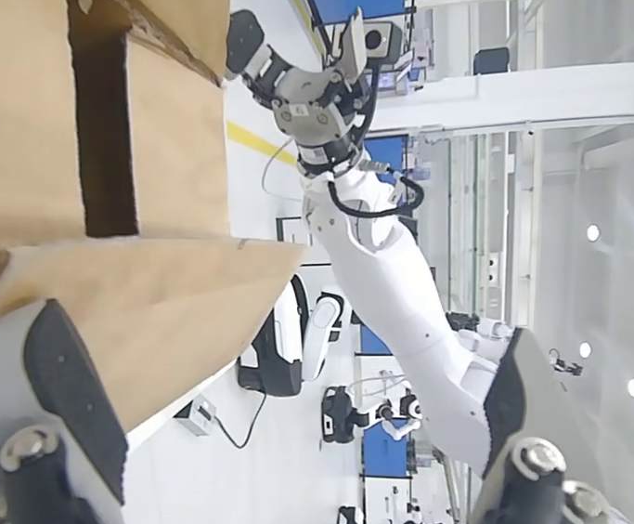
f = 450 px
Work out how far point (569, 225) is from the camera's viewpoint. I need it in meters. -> The camera is 7.572m from point (569, 225).
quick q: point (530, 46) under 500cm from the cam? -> no
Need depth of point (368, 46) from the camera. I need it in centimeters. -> 45.5cm from the camera.
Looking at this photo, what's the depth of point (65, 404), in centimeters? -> Roughly 8.5cm.
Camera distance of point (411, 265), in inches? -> Depth: 20.2in.
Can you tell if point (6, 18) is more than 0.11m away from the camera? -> yes
